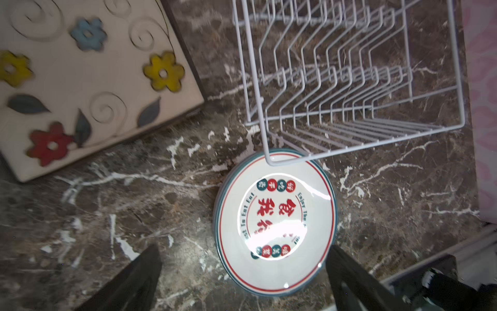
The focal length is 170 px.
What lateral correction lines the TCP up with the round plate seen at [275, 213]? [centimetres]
5.1 cm to the right

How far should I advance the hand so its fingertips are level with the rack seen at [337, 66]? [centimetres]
Roughly 31.5 cm

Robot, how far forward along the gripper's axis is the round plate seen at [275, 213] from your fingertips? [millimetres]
Roughly 143 mm

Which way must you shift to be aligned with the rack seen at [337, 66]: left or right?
Right

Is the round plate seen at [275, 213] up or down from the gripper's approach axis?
Down

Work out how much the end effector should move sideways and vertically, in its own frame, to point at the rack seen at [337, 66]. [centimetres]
18.5 cm to the right; 7.9 cm up

